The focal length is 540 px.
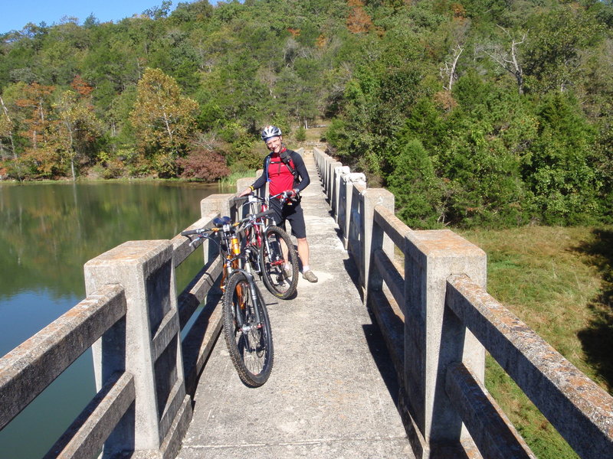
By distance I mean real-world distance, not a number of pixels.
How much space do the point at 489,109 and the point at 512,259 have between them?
13.5m

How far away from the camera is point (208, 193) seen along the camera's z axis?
3212 centimetres

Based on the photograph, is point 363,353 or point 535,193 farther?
point 535,193

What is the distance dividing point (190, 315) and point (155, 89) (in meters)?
44.6

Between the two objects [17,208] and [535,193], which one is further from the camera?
[17,208]

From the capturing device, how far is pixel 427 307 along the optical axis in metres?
2.79

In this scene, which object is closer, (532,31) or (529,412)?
(529,412)

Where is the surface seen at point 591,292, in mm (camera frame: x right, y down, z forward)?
(6028, 1339, 11383)

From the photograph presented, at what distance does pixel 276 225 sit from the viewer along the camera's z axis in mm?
6047

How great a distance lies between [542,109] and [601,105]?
3.93m

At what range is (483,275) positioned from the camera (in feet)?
8.80

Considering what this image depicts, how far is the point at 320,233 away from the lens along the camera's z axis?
32.1 ft

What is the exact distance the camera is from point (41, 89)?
5100cm

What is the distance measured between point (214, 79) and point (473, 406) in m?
57.9

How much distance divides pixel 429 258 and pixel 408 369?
0.98m

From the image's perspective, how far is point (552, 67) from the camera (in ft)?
118

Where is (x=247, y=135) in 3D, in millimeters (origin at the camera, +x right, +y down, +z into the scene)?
(-4955, -7999, 45438)

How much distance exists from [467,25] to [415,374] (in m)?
68.1

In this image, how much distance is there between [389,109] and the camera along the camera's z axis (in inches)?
1217

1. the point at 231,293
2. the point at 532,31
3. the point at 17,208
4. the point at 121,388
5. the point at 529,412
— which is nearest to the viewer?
the point at 121,388

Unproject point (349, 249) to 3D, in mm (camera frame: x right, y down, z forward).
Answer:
(643, 307, 8125)

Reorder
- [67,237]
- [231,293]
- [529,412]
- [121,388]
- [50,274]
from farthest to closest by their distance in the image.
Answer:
[67,237] → [50,274] → [529,412] → [231,293] → [121,388]

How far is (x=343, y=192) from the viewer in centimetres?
958
